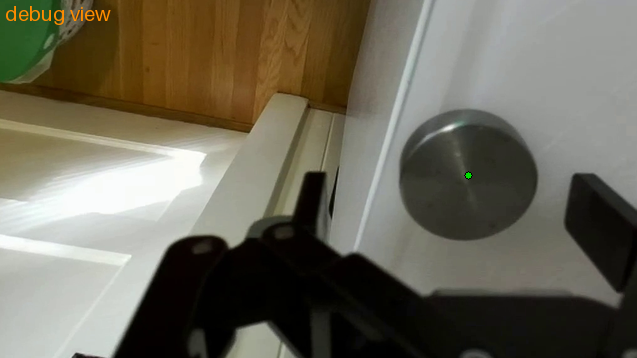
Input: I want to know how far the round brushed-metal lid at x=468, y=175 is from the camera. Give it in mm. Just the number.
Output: 150
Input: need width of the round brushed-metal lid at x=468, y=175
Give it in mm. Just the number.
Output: 45
